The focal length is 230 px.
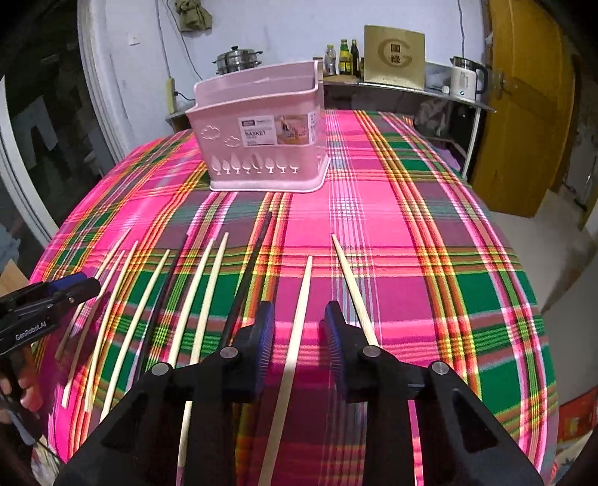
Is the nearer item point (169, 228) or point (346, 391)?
point (346, 391)

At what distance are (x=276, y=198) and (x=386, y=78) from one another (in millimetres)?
1032

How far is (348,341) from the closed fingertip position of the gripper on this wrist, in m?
0.045

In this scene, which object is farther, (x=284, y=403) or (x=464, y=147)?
(x=464, y=147)

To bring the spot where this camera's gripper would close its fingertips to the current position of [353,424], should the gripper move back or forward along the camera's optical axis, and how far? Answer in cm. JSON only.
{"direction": "back", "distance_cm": 3.2}

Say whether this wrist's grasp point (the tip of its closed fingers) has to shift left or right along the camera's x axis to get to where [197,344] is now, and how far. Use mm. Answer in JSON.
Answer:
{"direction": "left", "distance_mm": 69}

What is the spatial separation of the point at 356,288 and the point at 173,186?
0.297 metres

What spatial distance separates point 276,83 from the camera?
198 millimetres

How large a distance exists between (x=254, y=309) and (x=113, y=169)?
2.084 feet

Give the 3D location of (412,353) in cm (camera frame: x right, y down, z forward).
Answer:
(7.1, 6.4, 12.0)

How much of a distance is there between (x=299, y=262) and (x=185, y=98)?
1.549 meters

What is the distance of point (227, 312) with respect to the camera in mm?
155

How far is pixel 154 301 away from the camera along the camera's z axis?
0.167 m

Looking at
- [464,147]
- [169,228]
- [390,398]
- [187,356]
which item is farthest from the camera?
[464,147]

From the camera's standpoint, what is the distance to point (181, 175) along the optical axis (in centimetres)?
32.5

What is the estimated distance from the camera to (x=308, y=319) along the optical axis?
0.481 ft

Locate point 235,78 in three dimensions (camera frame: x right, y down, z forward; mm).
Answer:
(-83, -229, 235)

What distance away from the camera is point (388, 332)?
13.3cm

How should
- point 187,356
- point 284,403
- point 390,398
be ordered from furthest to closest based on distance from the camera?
point 187,356, point 284,403, point 390,398

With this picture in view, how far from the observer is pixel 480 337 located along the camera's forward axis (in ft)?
0.378

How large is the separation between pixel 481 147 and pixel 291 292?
56.66 inches

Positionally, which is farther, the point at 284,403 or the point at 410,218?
the point at 410,218

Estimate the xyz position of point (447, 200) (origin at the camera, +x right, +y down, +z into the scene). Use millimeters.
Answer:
(165, -55, 212)

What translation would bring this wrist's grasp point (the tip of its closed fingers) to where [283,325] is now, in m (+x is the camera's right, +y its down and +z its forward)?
(-0.011, 0.012, 0.016)

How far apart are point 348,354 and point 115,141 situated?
140.7 centimetres

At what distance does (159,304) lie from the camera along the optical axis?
16.1cm

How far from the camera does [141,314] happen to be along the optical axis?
0.515 ft
